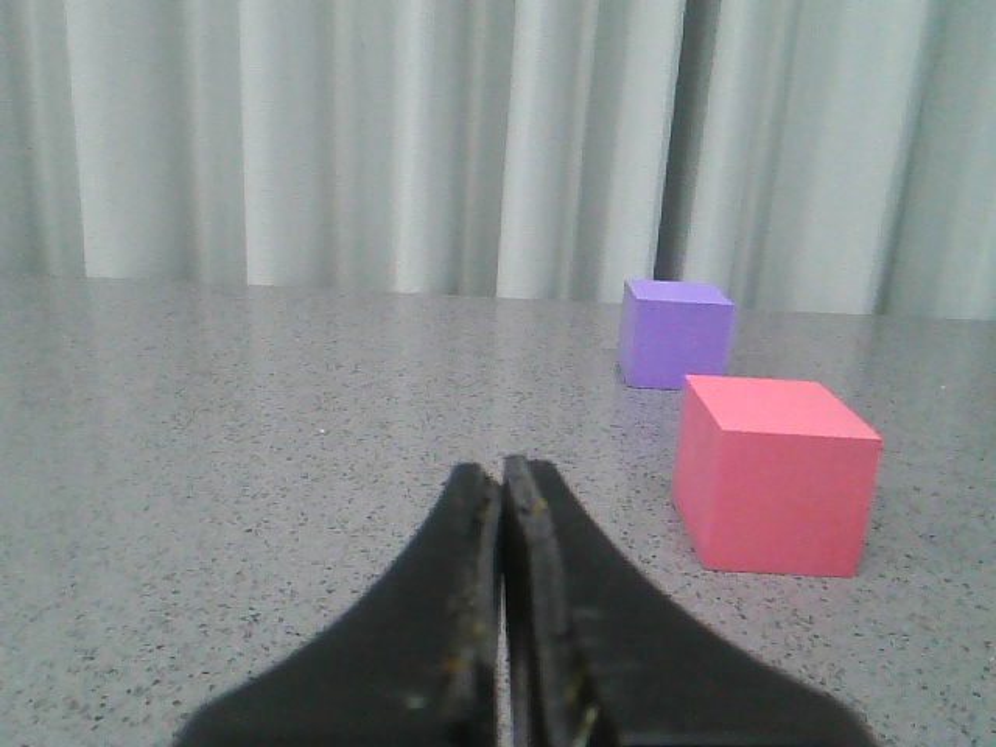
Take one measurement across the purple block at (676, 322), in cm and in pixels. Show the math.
True size ≈ 7.2 cm
Endpoints: (672, 387), (679, 282)
Apparent size = √((679 - 672)² + (387 - 282)²) = 105 px
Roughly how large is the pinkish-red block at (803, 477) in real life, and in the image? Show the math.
True size ≈ 8.2 cm
Endpoints: (675, 470), (873, 482)
Apparent size = √((873 - 675)² + (482 - 470)²) = 198 px
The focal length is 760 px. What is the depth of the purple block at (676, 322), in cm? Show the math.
Distance from the camera = focal length × true size / apparent size = 760 × 7.2 / 105 = 52.1 cm
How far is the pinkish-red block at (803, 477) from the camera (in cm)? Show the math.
Distance from the camera = focal length × true size / apparent size = 760 × 8.2 / 198 = 31.5 cm
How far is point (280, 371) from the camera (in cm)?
49.2
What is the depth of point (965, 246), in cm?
73.2
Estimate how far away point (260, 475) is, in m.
0.357
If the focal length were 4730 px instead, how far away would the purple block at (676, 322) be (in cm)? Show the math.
Distance from the camera = focal length × true size / apparent size = 4730 × 7.2 / 105 = 324.3 cm
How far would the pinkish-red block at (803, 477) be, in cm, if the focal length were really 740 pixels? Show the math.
Distance from the camera = focal length × true size / apparent size = 740 × 8.2 / 198 = 30.6 cm
